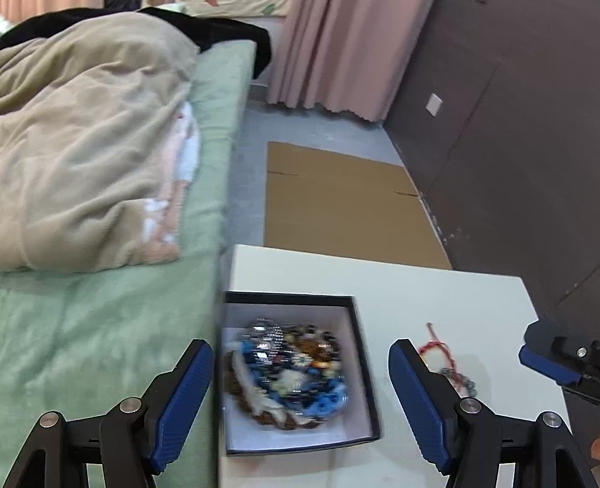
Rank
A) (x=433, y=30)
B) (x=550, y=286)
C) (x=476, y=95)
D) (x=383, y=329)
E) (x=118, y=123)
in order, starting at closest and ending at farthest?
(x=383, y=329), (x=118, y=123), (x=550, y=286), (x=476, y=95), (x=433, y=30)

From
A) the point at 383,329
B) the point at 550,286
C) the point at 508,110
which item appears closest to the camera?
the point at 383,329

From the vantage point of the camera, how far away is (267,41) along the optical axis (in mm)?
1049

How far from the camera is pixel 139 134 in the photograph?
35.4 centimetres

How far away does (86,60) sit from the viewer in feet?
1.18

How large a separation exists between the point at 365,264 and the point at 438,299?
0.10 metres

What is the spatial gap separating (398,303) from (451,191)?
0.95 m

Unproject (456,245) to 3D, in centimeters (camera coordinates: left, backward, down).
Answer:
(-58.5, -103.7, -0.2)

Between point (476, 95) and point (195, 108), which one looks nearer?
point (195, 108)

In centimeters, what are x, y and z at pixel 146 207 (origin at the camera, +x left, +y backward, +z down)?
(15.6, -28.3, -3.9)

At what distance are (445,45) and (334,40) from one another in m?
0.54

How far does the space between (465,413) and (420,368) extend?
0.03 m

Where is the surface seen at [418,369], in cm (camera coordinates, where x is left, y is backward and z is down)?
(-4.0, -9.0, 4.1)

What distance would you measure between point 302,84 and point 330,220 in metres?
0.82

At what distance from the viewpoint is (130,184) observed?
297 mm

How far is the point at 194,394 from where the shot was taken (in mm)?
88

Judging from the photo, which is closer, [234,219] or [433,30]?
[234,219]

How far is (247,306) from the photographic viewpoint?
0.746 ft

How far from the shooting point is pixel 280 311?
0.24 m

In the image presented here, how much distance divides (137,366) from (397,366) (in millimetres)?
213

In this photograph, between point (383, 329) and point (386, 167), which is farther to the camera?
point (386, 167)

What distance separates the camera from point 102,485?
138 mm

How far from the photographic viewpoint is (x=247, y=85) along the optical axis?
745 mm
